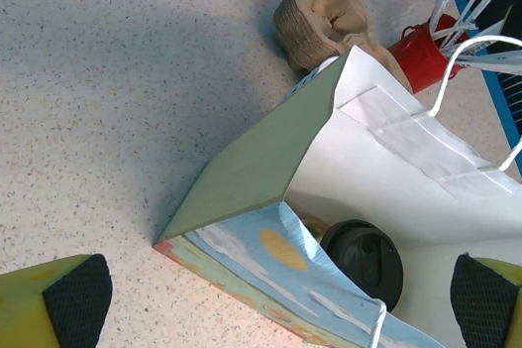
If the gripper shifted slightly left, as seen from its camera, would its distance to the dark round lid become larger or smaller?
Larger
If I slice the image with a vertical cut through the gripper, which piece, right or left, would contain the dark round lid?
Right
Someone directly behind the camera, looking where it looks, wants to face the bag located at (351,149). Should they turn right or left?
Right
